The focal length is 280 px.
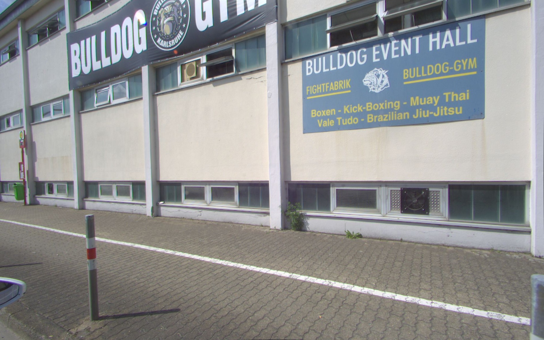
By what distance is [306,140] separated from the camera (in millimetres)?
5707

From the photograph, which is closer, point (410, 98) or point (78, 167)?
point (410, 98)

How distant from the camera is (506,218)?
13.6 ft

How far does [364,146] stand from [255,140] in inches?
96.4

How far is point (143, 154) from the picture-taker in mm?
8520

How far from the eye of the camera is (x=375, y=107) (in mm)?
4954

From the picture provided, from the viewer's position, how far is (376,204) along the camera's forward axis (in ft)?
16.6

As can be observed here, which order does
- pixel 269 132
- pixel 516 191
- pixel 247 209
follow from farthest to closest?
1. pixel 247 209
2. pixel 269 132
3. pixel 516 191

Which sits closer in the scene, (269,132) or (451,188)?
(451,188)

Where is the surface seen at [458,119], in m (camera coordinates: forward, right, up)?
(4.37, 2.92, 0.84)

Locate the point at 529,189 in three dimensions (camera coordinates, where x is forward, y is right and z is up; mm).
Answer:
(4018, 3712, -192)

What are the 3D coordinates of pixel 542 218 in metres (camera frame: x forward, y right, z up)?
(3.81, 3.70, -0.57)

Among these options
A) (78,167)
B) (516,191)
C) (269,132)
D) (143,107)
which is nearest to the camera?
(516,191)

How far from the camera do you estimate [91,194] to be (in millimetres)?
10330

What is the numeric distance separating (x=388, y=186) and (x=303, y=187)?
1.64 m

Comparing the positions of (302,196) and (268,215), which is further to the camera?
(268,215)

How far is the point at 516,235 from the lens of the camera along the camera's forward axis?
4.06m

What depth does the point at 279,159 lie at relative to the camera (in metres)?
5.89

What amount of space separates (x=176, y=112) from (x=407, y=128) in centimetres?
580

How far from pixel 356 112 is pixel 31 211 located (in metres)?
11.8

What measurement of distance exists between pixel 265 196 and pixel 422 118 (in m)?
3.37

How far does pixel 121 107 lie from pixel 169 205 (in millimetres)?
3728

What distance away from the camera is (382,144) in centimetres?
501
